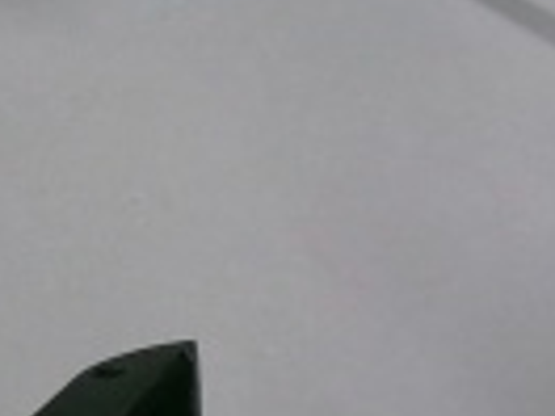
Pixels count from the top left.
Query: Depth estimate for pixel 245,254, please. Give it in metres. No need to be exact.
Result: I'd estimate 0.19 metres.
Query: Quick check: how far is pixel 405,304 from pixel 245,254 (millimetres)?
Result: 37 millimetres
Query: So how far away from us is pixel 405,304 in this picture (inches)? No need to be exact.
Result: Maybe 7 inches.
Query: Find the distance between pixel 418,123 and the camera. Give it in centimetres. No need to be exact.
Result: It's about 21 centimetres away.
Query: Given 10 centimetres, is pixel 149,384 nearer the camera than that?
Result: yes
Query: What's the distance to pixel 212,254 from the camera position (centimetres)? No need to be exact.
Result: It's 19 centimetres away.
